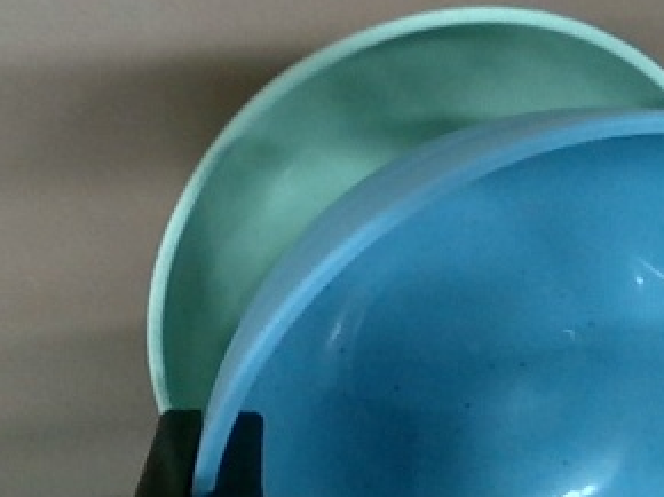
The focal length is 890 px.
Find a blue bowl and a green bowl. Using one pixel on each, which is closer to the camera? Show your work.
Blue bowl: at (635, 356), depth ≈ 17.7 cm
Green bowl: at (422, 76), depth ≈ 20.1 cm
Depths: 17.7 < 20.1
Closer: blue bowl
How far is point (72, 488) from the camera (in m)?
0.246
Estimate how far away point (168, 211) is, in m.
0.230
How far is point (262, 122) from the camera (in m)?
0.197
